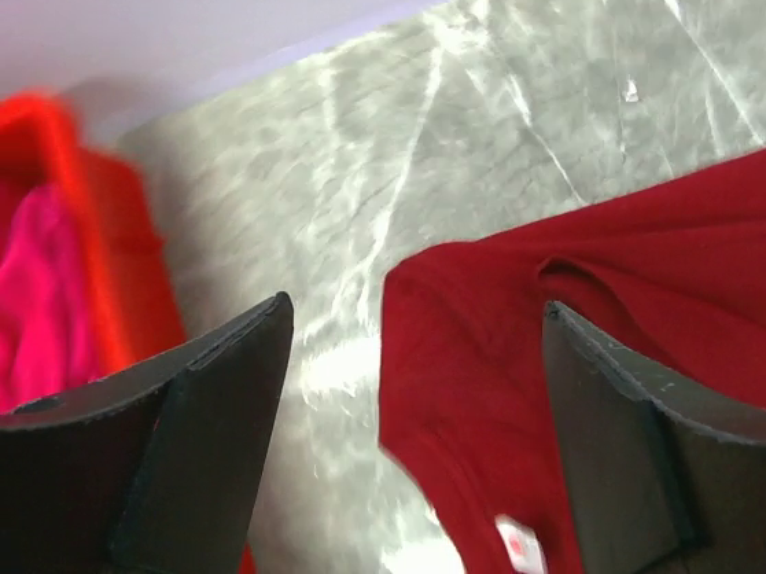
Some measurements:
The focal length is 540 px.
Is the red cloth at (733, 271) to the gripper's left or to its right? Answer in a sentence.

The answer is right.

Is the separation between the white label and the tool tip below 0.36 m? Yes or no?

yes

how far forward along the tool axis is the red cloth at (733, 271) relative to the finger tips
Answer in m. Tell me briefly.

Approx. 0.079 m.

